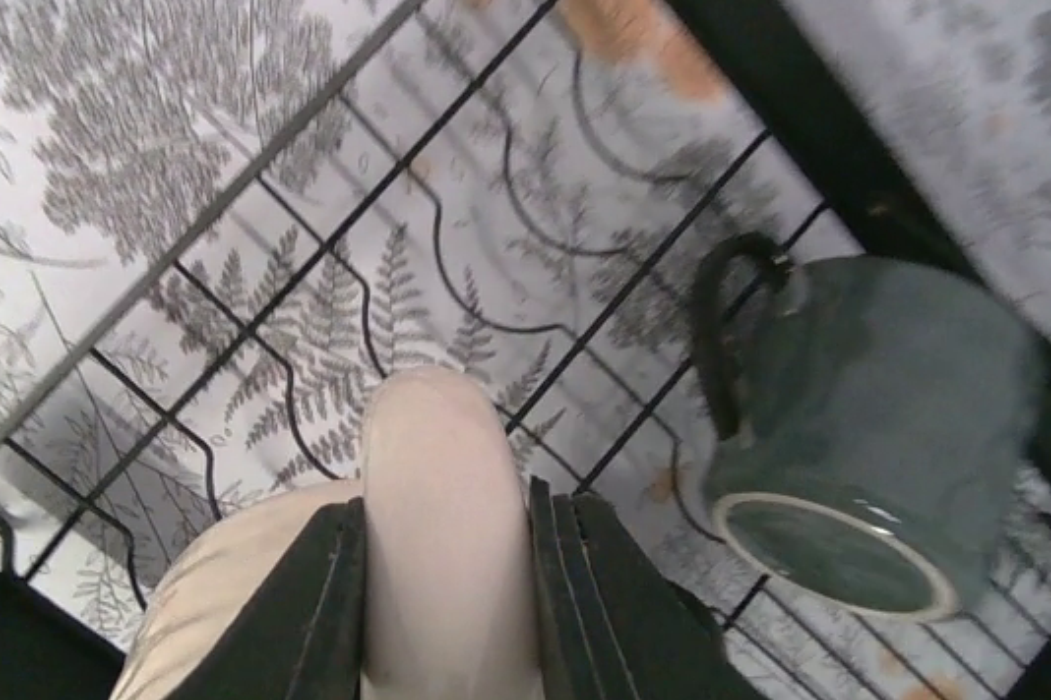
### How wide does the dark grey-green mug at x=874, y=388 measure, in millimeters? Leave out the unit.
93

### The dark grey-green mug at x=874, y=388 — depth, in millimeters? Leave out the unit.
250

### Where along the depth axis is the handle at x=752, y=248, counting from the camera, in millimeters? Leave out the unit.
283

